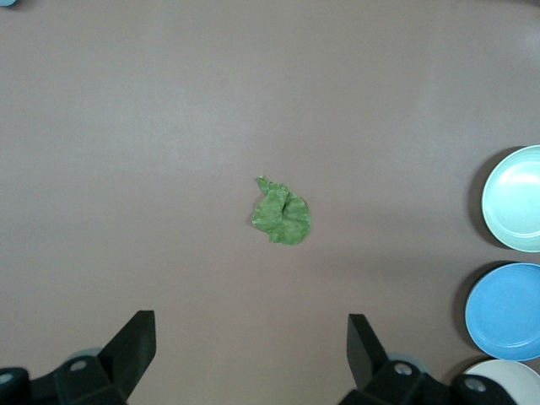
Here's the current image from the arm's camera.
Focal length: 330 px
Input: If only the left half of the picture were kept, would the plate @ (x=510, y=196) be cropped out?
Output: yes
Input: Should a rope on the plate @ (x=510, y=196) be pulled leftwards to centre it in the frame?
Output: yes
